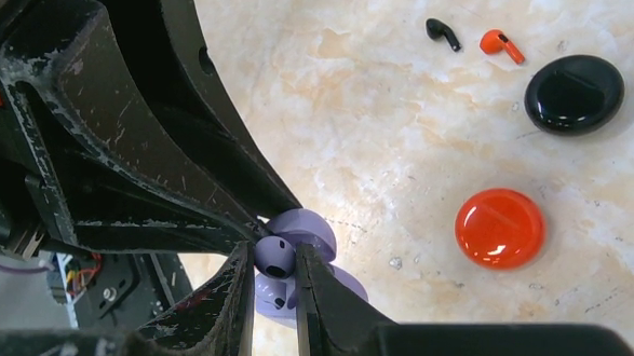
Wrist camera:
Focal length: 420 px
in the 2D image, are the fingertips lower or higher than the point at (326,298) Higher.
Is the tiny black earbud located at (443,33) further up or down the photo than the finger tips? Up.
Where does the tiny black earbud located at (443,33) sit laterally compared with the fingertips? 11.8cm right.
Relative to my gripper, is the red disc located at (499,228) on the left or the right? Right.
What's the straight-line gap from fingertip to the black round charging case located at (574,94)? 20.7cm.
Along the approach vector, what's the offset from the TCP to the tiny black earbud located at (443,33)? 21.3cm.
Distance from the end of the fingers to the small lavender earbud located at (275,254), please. 1.1cm.
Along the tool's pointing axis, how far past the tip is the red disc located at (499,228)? 6.2cm.
